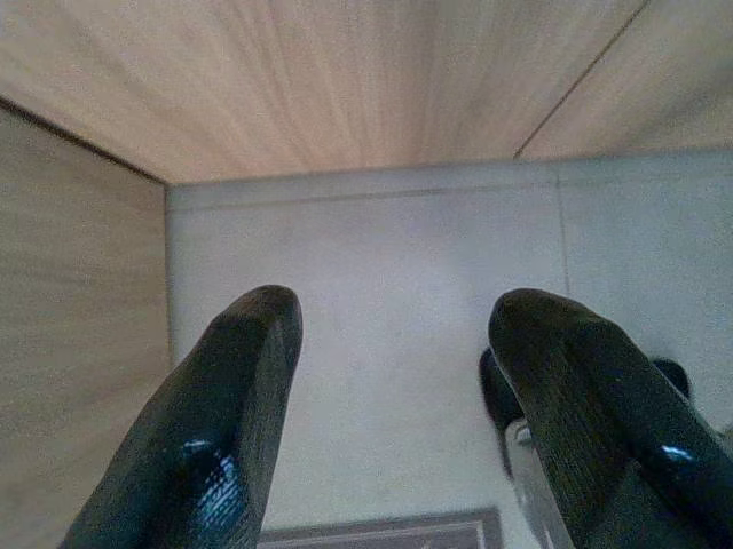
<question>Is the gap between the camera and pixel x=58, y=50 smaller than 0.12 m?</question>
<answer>No</answer>
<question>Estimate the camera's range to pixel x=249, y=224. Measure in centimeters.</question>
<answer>65.7 cm</answer>
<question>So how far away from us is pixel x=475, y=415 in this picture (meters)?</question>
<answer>0.644 m</answer>
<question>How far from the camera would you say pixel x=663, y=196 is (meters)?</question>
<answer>0.641 m</answer>
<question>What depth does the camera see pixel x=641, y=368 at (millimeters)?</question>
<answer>65 mm</answer>
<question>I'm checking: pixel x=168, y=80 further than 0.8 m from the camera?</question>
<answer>No</answer>
